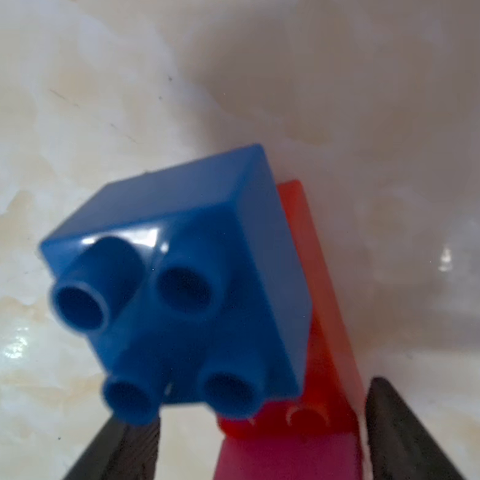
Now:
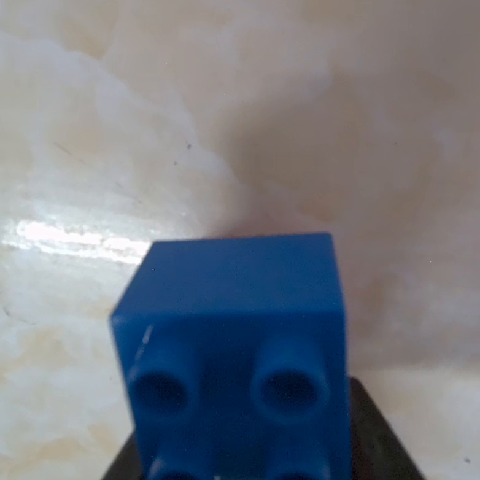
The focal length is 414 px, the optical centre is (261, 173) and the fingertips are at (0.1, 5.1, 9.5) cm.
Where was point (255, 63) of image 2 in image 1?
out of view
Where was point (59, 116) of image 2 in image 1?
[50, 63]
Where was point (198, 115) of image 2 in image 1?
[174, 45]
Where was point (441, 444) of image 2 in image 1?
[471, 381]
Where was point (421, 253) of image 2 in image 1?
[425, 171]
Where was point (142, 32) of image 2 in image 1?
out of view
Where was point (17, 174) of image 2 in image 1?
[25, 124]
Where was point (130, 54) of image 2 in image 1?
out of view
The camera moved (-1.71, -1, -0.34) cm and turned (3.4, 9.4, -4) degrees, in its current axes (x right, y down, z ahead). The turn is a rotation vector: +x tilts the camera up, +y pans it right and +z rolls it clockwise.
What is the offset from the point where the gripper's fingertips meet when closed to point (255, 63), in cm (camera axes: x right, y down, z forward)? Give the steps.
In image 1: out of view, so can't triangulate
Estimated depth ~ 8.3 cm
Right of the camera = (x - centre x) * depth / focal length = (255 - 261) * 8.3 / 414 = -0.1 cm
Down from the camera = (y - centre y) * depth / focal length = (63 - 173) * 8.3 / 414 = -2.2 cm
Offset = (right, down, depth) - fingertips = (-0.1, -2.2, 8.3) - (0.1, 5.1, 9.5) = (-0.2, -7.3, -1.2) cm
Would closing now pinch that exact spot? no
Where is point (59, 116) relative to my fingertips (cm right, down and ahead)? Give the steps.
In image 1: (50, 63)
Lens distortion: small
With the camera's turn undone = (50, 63) rotated by (-3.4, -9.4, 4) degrees = (-31, 61)
Shift in x = -31 - 59 = -90 px
Pixels from centre = -31 - 261 = -292 px
Depth = (focal length * move right - pixels from centre * move ahead) / shift = (414 * (-1.71) - (-292) * (-0.34)) / (-90) = (-707.94 - 99.28) / (-90) = -807.22 / (-90) = 9.0 cm
Right of the camera = (x - centre x) * depth / focal length = (59 - 261) * 9.0 / 414 = -4.4 cm
Down from the camera = (y - centre y) * depth / focal length = (116 - 173) * 9.0 / 414 = -1.2 cm
Offset = (right, down, depth) - fingertips = (-4.4, -1.2, 9.0) - (0.1, 5.1, 9.5) = (-4.5, -6.3, -0.5) cm
Would closing now pinch that exact spot? no
